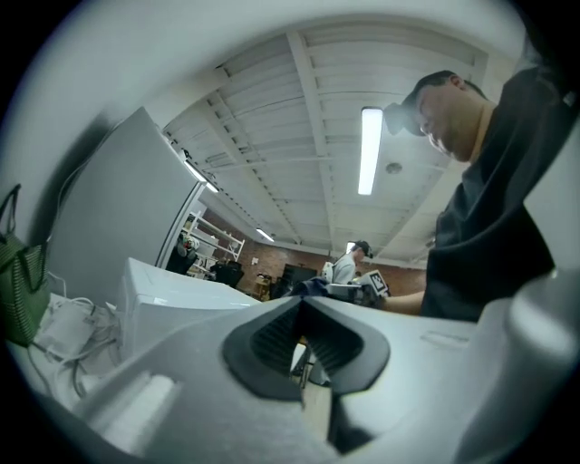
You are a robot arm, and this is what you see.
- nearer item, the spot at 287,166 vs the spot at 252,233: the spot at 287,166
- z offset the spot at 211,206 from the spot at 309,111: 2.41 meters
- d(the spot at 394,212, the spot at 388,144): 1.63 meters
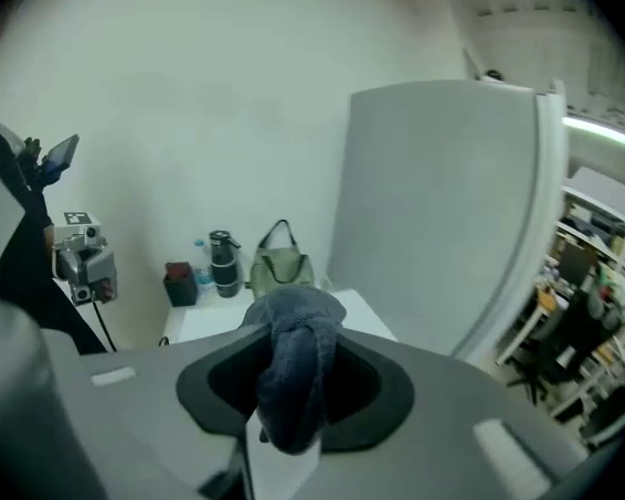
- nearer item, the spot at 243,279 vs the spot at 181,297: the spot at 181,297
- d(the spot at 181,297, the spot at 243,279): 0.25 meters
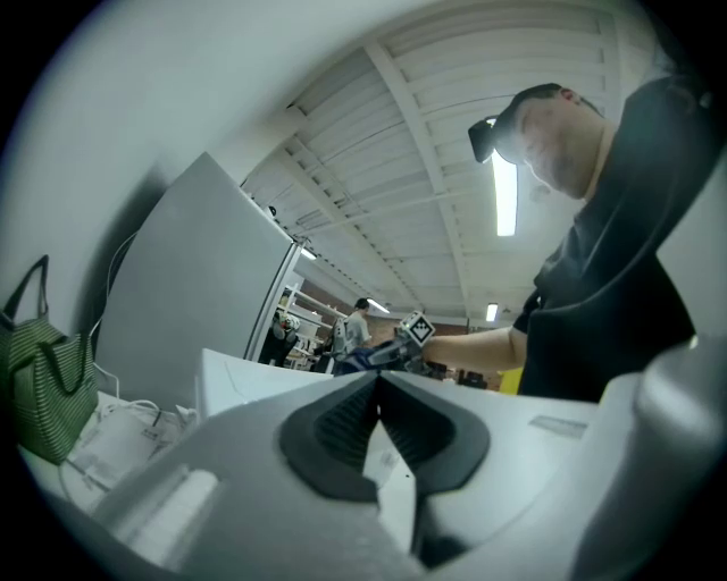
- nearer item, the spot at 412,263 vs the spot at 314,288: the spot at 412,263
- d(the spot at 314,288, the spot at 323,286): 0.29 meters
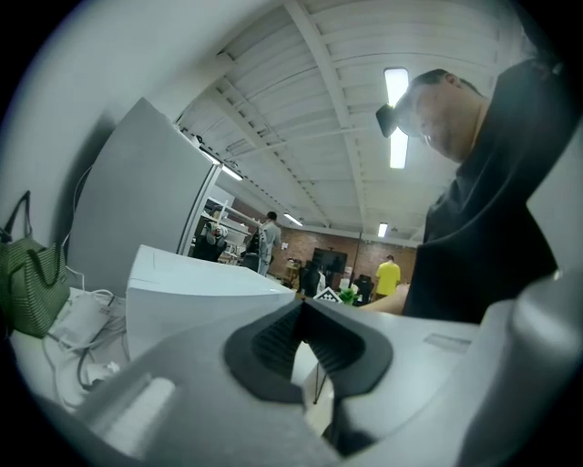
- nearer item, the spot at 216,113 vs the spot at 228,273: the spot at 228,273
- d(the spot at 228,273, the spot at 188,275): 0.17 meters
